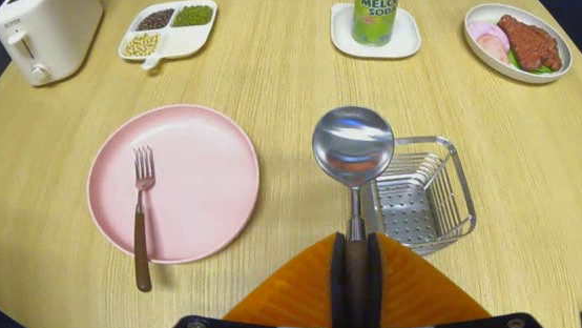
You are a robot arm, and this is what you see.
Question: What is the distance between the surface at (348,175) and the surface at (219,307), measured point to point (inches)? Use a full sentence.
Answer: The distance from the surface at (348,175) to the surface at (219,307) is 8.8 inches.

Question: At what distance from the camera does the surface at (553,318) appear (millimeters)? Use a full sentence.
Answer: The camera sees the surface at (553,318) at a depth of 233 millimeters.

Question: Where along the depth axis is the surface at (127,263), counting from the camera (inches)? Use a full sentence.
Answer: From where the picture was taken, the surface at (127,263) is about 12.4 inches away.

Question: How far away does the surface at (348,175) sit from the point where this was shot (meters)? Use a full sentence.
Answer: The distance between the lens and the surface at (348,175) is 0.153 meters.

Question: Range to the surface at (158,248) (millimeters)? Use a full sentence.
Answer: From the viewpoint of this photo, the surface at (158,248) is 317 millimeters away.

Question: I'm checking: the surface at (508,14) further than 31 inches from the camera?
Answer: No.

